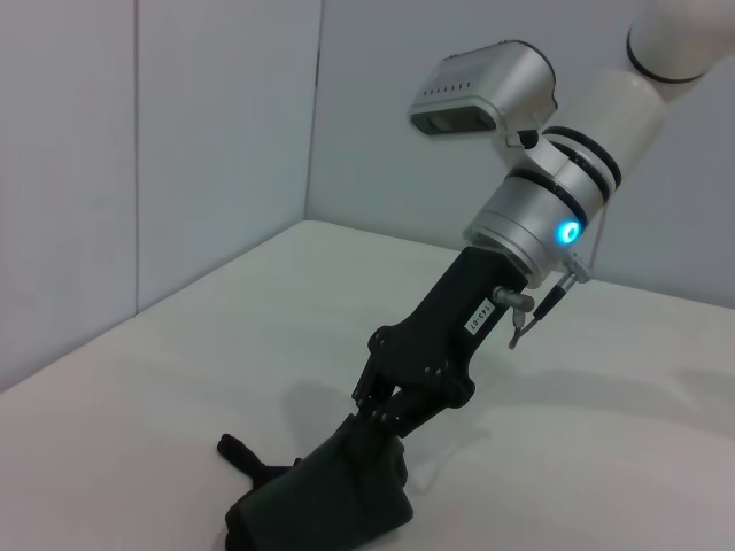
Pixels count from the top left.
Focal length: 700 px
Is pixel (722, 352) at less than 2000 millimetres from the camera?
A) No
B) Yes
B) Yes

Estimate depth: pixel (16, 70).
A) 193 millimetres
B) 461 millimetres
C) 298 millimetres
D) 125 millimetres
B) 461 millimetres

Report the point-to-point distance between pixel (322, 493) and pixel (335, 79).
A) 642 millimetres
B) 1379 millimetres
A) 642 millimetres

